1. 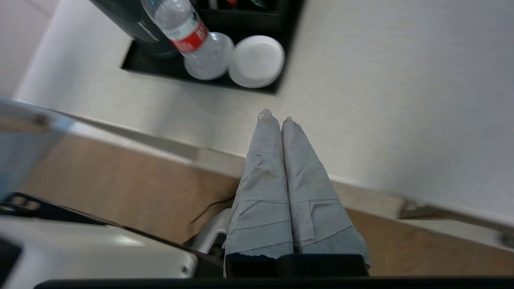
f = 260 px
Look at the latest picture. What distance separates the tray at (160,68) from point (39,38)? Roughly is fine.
44 cm
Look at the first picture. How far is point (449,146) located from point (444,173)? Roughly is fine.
4 cm
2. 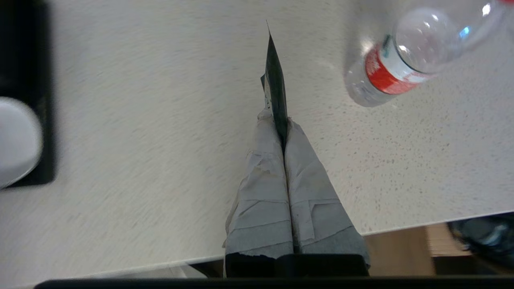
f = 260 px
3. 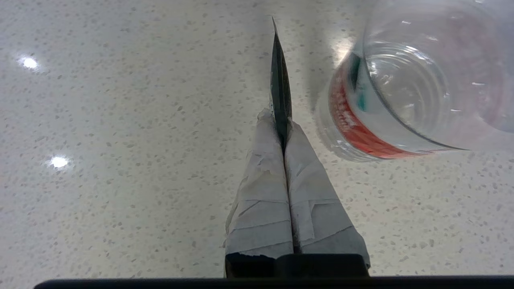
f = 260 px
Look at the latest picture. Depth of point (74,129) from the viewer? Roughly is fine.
22 cm
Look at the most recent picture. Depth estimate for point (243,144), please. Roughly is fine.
21 cm
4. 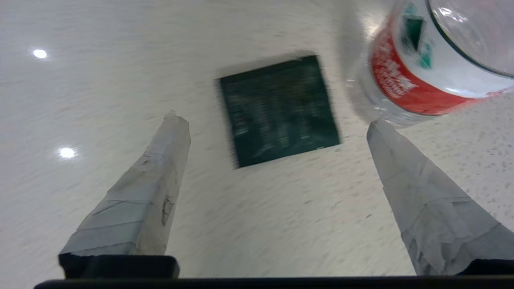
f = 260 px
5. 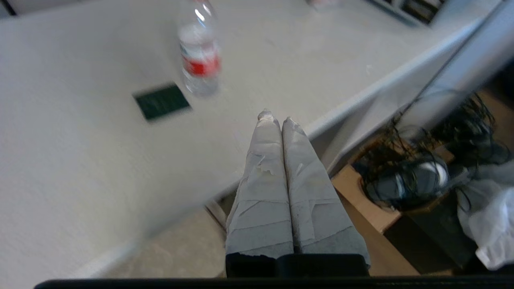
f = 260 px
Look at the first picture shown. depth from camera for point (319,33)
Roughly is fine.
45 cm
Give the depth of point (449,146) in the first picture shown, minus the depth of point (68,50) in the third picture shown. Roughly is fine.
14 cm
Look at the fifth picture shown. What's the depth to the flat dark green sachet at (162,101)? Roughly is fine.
50 cm
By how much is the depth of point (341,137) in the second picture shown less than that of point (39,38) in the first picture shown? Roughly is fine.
34 cm
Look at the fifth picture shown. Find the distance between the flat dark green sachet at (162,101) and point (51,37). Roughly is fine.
29 cm
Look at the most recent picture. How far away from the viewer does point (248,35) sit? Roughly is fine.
63 cm
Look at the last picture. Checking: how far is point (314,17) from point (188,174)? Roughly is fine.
58 cm
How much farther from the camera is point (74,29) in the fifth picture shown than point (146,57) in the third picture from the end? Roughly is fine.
35 cm
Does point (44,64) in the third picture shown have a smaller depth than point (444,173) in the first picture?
Yes
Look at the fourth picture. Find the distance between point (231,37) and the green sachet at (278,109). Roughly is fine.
7 cm
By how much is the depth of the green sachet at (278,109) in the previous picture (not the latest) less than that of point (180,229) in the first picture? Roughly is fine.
112 cm
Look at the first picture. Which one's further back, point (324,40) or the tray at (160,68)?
The tray at (160,68)
